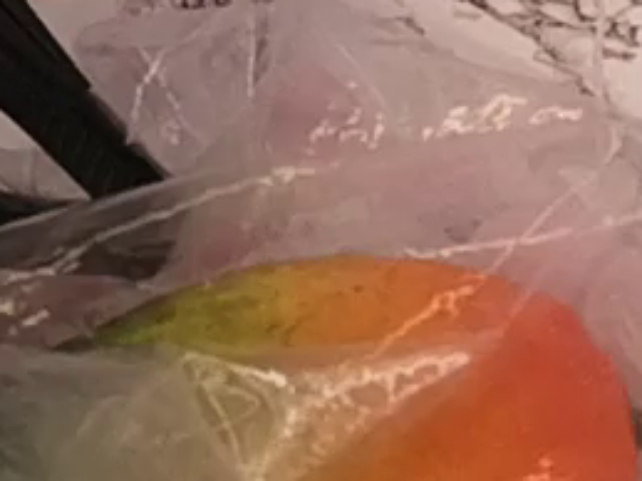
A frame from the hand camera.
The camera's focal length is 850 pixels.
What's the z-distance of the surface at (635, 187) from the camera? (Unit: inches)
The surface at (635, 187) sits about 6.2 inches away.
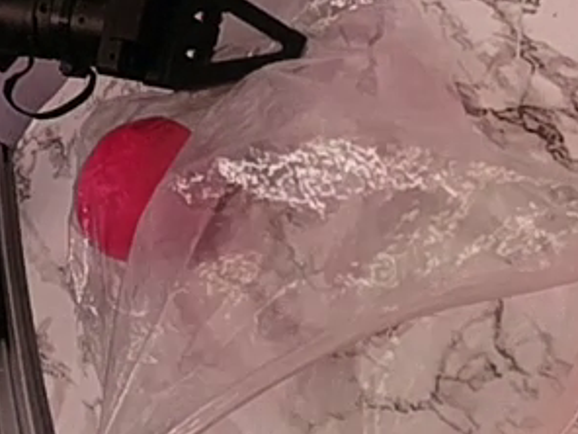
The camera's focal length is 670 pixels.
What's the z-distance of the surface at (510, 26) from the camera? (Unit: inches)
The surface at (510, 26) sits about 11.4 inches away.
